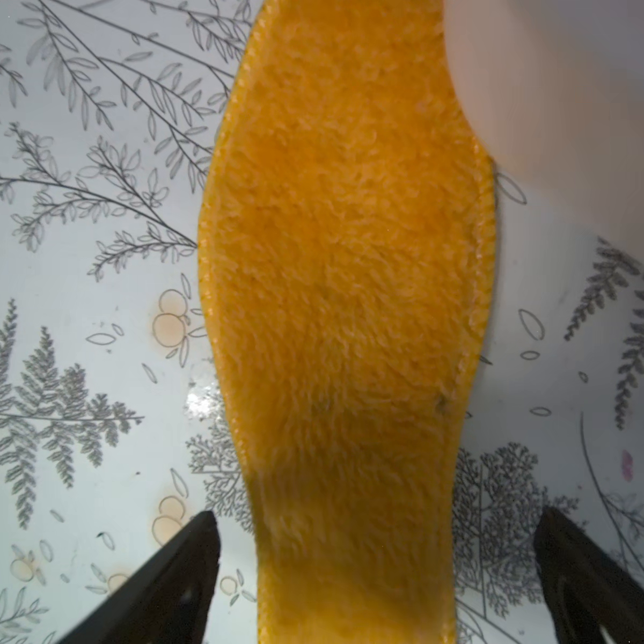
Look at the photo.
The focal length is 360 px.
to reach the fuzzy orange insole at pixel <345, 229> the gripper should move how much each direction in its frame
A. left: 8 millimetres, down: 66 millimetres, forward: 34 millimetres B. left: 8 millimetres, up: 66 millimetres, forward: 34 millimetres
B
